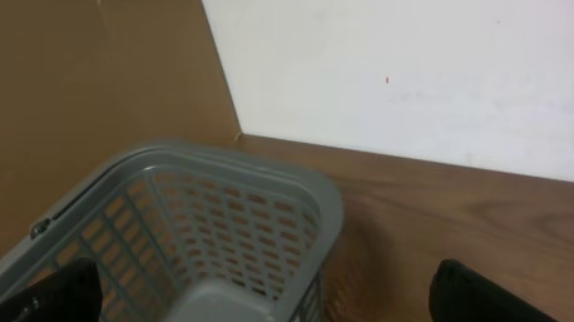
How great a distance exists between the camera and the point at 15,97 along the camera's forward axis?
483mm

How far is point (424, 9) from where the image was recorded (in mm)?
605

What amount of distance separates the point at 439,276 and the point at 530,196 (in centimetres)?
68.7

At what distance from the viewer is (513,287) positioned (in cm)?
57.2

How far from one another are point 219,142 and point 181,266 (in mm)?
348

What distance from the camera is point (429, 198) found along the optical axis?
712 millimetres

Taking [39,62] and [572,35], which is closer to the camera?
[39,62]

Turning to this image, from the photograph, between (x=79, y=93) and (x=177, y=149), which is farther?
(x=79, y=93)

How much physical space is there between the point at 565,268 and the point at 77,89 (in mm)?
719

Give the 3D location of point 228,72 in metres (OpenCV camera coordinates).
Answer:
(-0.124, -0.188, 0.847)

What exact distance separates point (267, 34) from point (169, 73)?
19.4 centimetres

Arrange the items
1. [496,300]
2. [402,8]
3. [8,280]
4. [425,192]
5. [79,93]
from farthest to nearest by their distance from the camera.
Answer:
[425,192] > [402,8] > [79,93] > [8,280] > [496,300]

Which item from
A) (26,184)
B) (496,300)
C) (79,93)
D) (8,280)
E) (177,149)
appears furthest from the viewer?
(79,93)

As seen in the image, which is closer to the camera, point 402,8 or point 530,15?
point 530,15

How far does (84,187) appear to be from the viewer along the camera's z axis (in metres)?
0.45

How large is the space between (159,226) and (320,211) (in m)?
0.27

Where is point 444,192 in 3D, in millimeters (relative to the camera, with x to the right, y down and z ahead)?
(267, 52, 716)

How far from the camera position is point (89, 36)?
558 mm

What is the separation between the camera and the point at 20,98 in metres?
0.49

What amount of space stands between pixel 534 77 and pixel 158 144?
54.0cm

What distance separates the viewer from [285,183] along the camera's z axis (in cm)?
40.6

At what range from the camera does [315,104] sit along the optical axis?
805 mm

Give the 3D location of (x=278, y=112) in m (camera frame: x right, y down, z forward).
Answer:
(-0.019, -0.104, 0.858)
